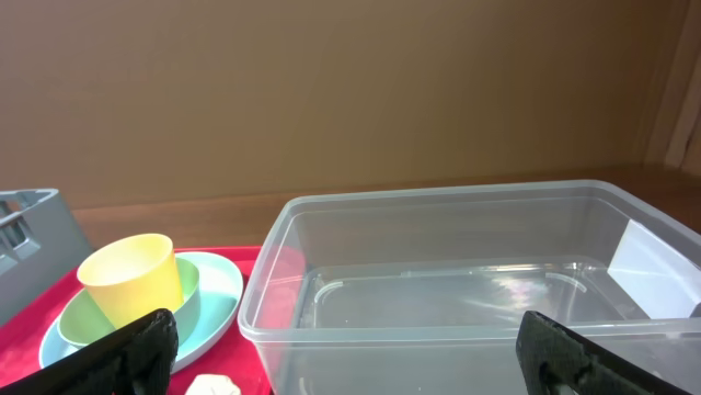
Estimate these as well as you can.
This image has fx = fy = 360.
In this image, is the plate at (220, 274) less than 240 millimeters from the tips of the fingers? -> no
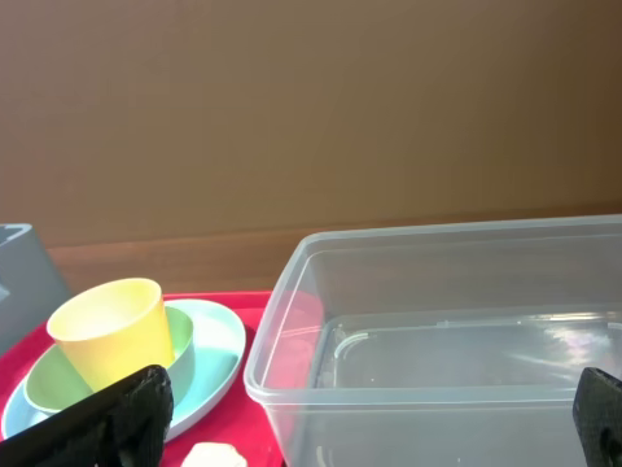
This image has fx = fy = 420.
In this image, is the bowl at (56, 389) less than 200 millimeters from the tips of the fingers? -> no
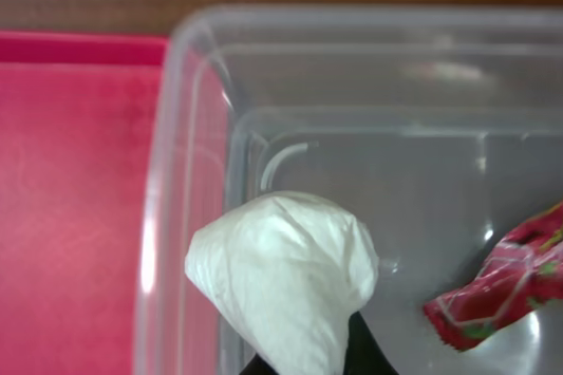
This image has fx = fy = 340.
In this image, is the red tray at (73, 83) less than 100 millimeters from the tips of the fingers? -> no
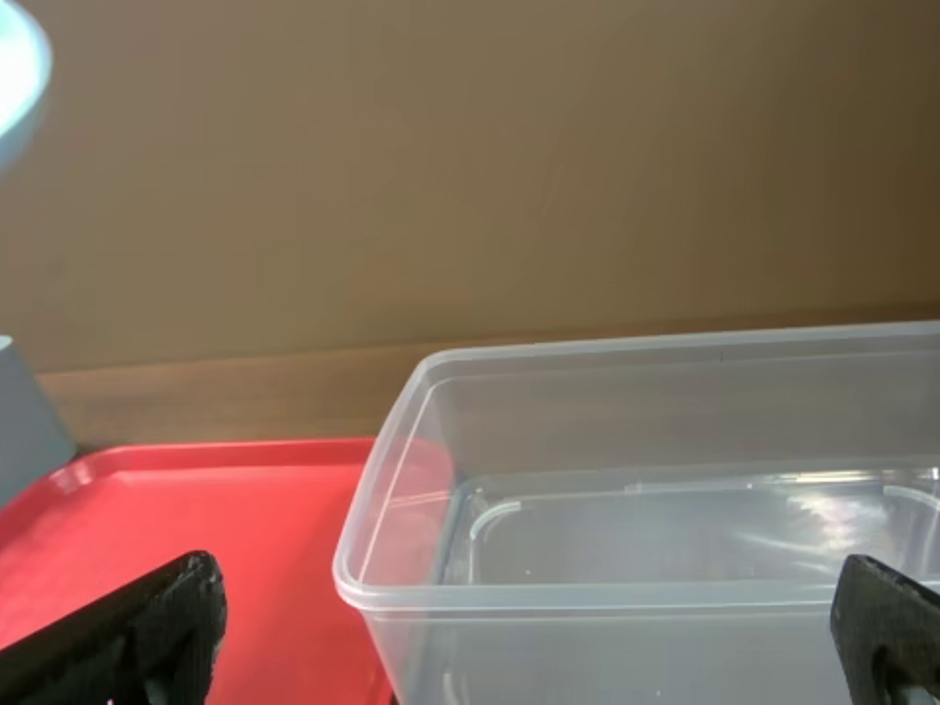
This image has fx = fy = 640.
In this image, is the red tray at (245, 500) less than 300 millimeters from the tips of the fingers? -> no
